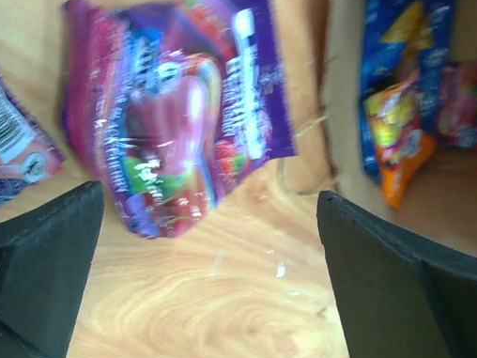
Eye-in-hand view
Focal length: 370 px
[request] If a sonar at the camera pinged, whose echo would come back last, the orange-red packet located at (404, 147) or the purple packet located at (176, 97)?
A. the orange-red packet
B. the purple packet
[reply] A.
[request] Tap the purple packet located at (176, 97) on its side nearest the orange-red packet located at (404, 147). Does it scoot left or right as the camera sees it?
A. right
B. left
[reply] B.
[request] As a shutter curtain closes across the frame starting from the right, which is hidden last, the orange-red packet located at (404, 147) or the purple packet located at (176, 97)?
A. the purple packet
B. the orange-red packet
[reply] A.
